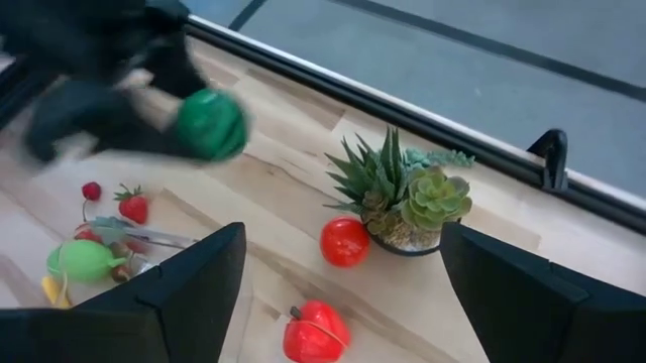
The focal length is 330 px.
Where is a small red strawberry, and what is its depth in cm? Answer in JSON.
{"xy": [133, 202], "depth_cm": 40.1}
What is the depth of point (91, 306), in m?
0.056
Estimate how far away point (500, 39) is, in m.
1.580
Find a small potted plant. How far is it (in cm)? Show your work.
Pixel: (405, 196)
Opposite edges: (342, 172), (463, 215)
Span in the image = √((463 − 342)² + (215 − 172)²) = 128 px
Physical span ≈ 12.1 cm
Distance = focal length × physical span / span in the image = 330 × 12.1 / 128 = 31.2 cm
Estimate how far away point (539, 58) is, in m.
1.509
